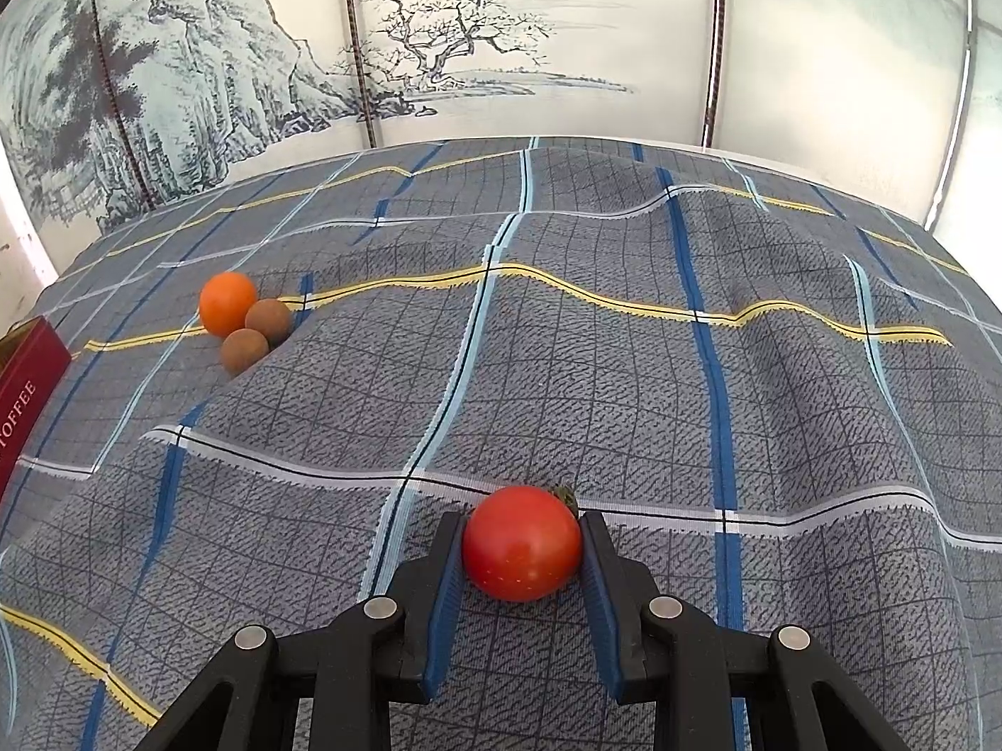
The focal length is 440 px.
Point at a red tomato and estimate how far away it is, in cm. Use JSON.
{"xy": [521, 542], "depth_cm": 10.2}
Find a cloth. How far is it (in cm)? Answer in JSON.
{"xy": [659, 371], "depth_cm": 17.2}
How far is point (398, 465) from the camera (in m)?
0.147
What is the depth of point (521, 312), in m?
0.183
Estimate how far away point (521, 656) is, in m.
0.106
